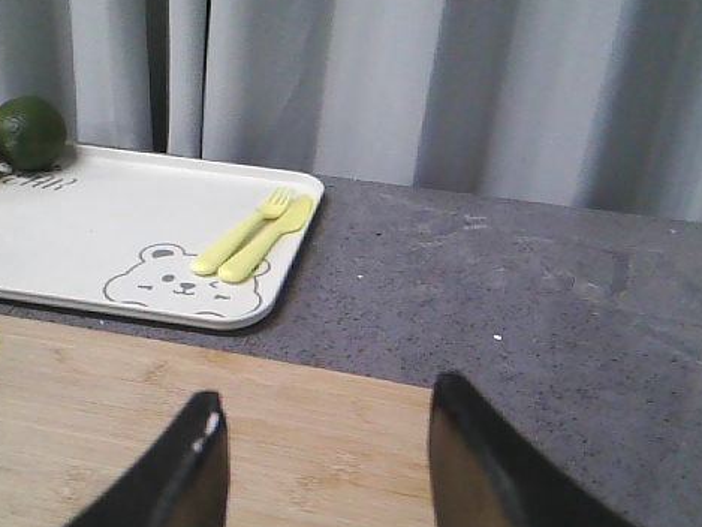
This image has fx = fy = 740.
What distance is the surface at x=575, y=123 from the camera at?
A: 1.415 meters B: 2.775 meters C: 0.721 meters D: 5.443 meters
C
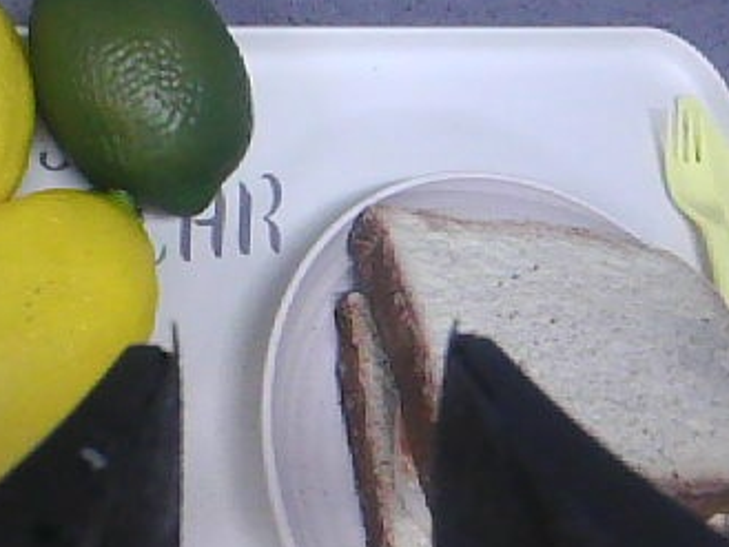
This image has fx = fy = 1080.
What distance is the surface at x=504, y=136 from the camera at?
A: 0.203 meters B: 2.032 meters C: 0.943 meters D: 0.438 meters
D
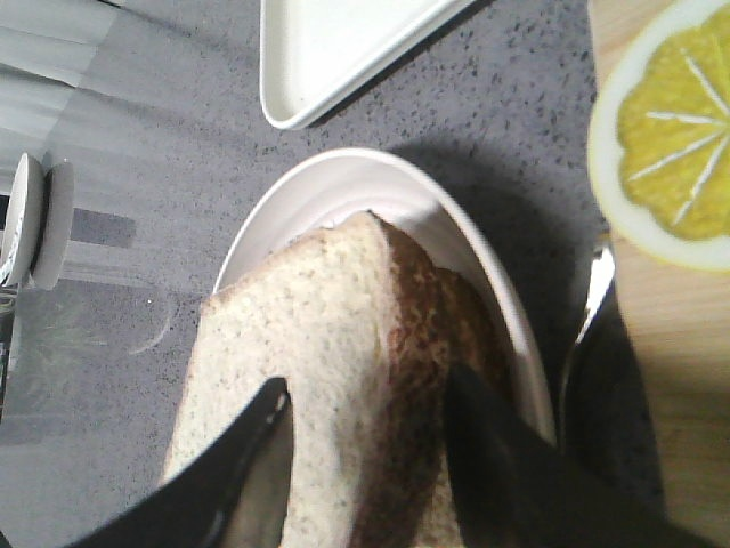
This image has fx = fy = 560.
What distance is the surface at x=346, y=299 from the camera at?
A: 0.029 meters B: 0.064 meters C: 0.140 meters D: 0.307 meters
C
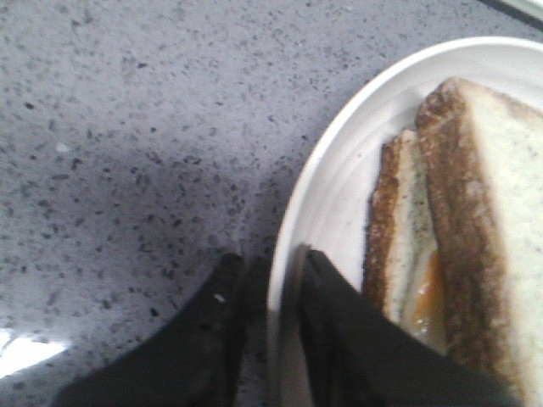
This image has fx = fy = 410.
What distance is the surface at x=150, y=202 from the camera at?
A: 0.076 meters B: 0.047 meters C: 0.123 meters D: 0.029 meters
C
